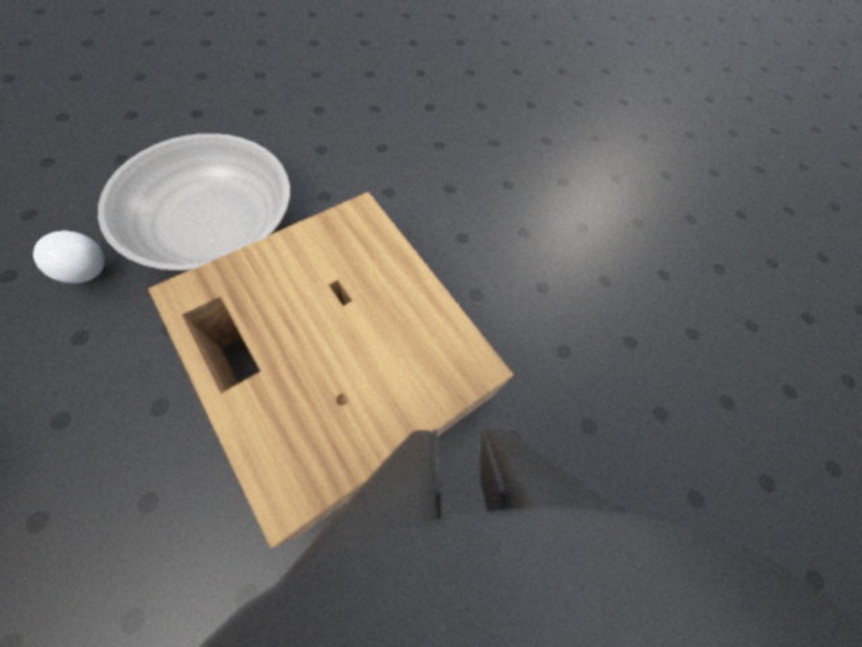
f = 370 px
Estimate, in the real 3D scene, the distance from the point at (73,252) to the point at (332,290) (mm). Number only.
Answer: 135
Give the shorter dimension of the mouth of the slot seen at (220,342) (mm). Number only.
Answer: 17
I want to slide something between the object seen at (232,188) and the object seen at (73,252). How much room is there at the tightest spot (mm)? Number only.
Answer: 11
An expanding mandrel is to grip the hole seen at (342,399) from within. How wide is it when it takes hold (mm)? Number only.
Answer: 5
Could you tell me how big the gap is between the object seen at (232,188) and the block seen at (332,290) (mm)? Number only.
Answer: 10
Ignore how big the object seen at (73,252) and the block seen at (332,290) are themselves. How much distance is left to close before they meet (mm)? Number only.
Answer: 58
